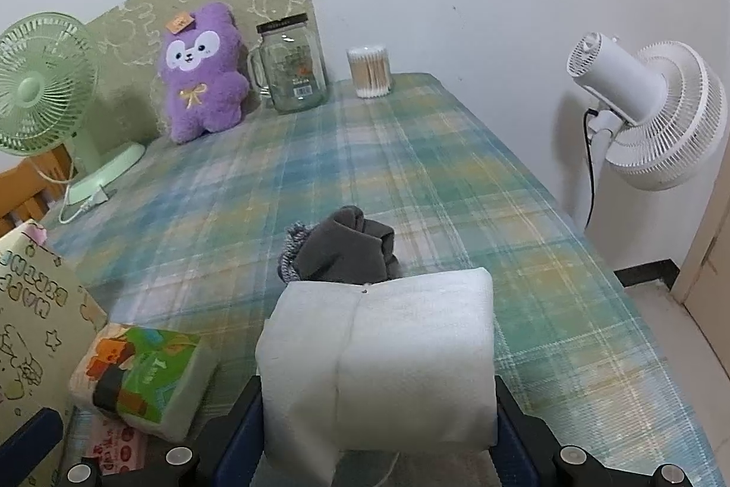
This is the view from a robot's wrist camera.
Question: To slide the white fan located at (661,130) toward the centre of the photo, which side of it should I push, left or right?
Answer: right

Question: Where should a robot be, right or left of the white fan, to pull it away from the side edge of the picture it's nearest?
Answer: left

